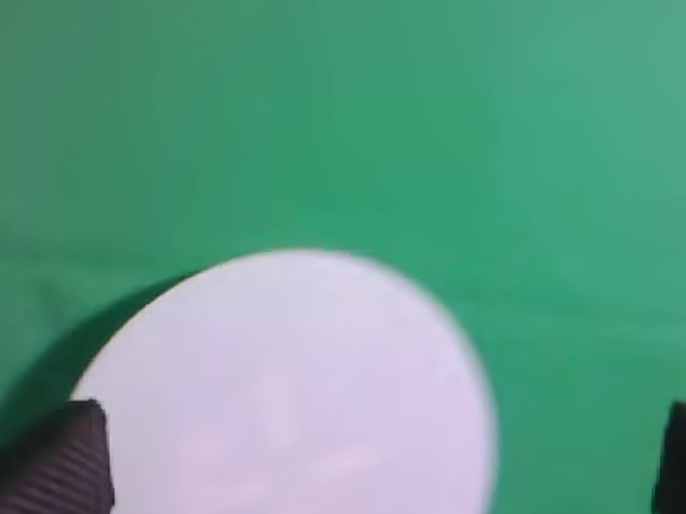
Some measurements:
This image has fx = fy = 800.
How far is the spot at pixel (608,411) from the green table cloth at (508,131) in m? about 0.088 metres
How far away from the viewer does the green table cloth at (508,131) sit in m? about 0.232 metres
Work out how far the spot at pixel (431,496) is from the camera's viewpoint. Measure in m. about 0.230 metres
